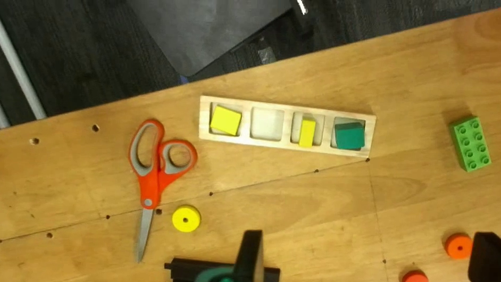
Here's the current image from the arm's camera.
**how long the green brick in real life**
6.8 centimeters

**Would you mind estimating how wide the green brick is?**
3.6 centimeters

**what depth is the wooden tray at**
48.8 centimeters

